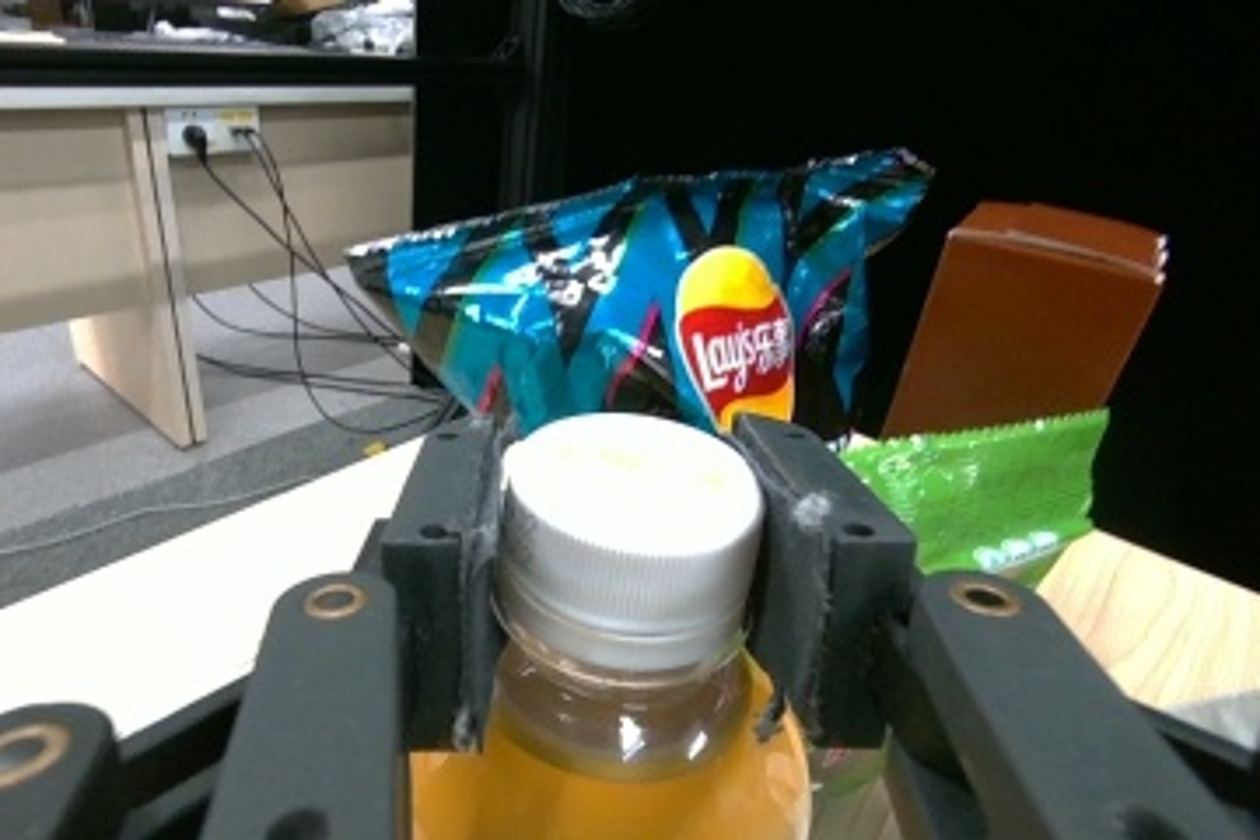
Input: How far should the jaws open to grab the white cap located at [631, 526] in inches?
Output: 1.1
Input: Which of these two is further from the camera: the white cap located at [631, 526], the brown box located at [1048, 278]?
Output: brown box
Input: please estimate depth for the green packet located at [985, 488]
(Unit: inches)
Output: 6.9
